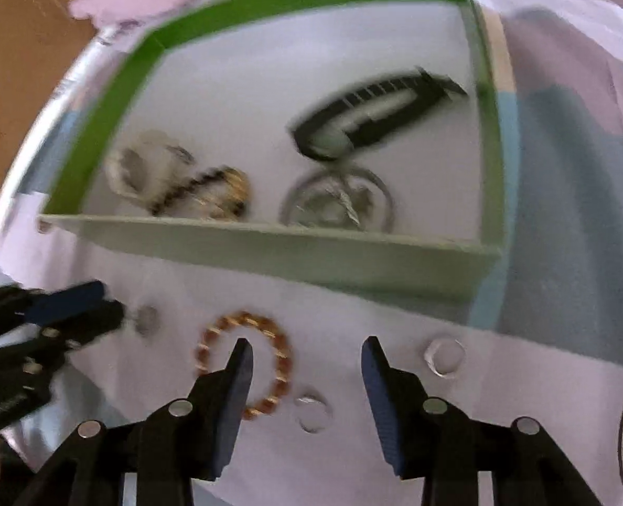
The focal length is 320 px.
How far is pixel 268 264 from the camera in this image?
0.149 metres

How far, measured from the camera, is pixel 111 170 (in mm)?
204

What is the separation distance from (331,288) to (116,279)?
17.2 centimetres

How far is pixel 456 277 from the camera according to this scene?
10.2 centimetres

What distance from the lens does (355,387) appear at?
0.463 ft

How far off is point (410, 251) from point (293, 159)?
12.9 cm

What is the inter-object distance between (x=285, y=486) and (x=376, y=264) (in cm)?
12.1

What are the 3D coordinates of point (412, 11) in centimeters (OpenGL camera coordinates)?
(7.3, 17.6, -17.7)

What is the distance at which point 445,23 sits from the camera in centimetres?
17.8

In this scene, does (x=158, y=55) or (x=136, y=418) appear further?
(x=158, y=55)

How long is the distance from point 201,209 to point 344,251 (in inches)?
5.15

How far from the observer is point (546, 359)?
11.4 cm

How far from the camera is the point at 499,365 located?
12.2 centimetres

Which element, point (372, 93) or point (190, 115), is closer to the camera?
point (372, 93)

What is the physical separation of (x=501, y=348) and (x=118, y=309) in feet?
0.655

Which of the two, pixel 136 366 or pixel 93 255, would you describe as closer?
pixel 136 366

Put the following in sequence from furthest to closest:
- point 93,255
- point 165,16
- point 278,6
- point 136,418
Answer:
point 165,16
point 93,255
point 278,6
point 136,418

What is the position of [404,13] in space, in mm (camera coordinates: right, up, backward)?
(68, 176, -181)

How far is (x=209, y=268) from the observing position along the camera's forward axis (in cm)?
19.1

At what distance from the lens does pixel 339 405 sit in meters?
0.140

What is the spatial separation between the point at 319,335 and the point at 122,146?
20.3 cm

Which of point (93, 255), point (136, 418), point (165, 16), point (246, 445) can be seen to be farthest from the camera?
point (165, 16)

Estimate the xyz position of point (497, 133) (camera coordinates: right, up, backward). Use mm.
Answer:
(58, 38, -84)
